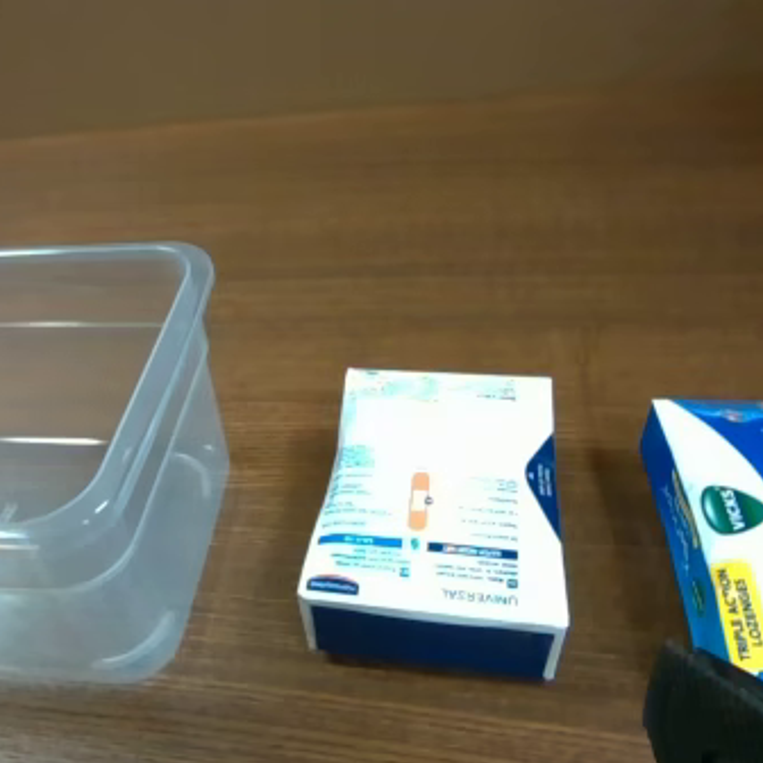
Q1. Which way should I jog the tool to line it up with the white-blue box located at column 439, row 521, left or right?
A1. Right

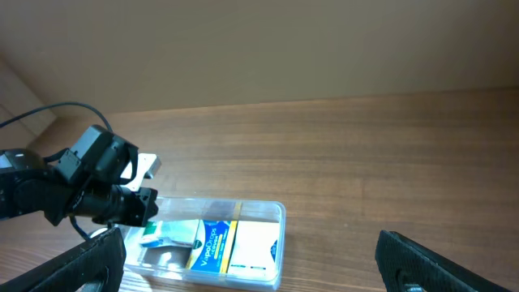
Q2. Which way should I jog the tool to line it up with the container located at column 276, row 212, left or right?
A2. Right

